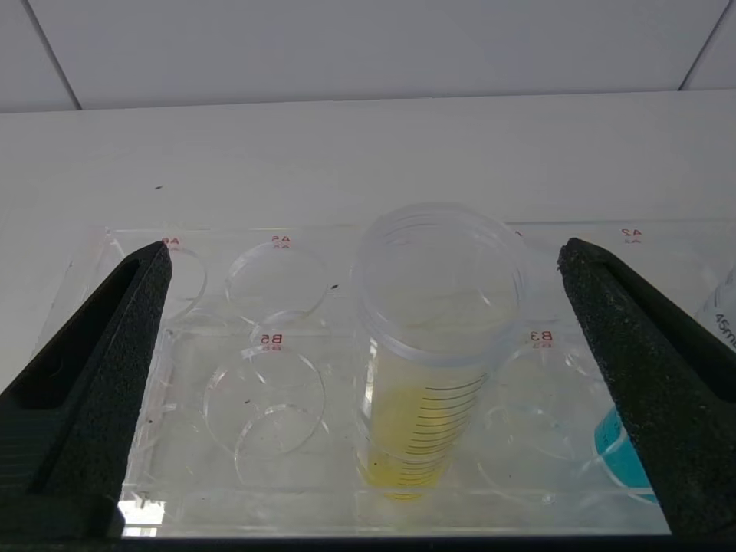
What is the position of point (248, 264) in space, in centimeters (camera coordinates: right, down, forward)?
(-6.1, -0.6, 24.7)

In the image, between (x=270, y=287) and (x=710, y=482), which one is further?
(x=270, y=287)

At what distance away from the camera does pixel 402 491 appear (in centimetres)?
17.9

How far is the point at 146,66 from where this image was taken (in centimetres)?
30.4

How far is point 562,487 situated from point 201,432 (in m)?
0.139

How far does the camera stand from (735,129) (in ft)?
1.040

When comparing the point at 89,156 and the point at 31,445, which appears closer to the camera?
the point at 31,445

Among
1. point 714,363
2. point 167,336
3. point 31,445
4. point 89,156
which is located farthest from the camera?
point 89,156

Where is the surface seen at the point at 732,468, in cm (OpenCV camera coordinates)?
(4.9, 2.6, 7.1)

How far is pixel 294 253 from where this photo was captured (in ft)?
0.827

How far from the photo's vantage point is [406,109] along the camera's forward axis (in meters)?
0.325

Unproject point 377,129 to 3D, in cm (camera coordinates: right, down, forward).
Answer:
(0.5, -9.2, 31.2)

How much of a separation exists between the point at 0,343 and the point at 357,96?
0.251 metres

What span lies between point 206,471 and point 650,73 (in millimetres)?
351

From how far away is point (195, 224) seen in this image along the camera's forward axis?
0.863 ft

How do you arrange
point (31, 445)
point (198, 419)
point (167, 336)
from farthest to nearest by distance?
point (167, 336) > point (198, 419) > point (31, 445)

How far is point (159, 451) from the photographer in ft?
0.619

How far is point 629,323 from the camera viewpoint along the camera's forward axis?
0.096 meters

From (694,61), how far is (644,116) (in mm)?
47

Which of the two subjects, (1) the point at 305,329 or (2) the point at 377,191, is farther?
(2) the point at 377,191

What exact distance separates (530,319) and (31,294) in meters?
0.242

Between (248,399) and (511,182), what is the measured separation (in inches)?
7.34

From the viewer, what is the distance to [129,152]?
0.972 ft
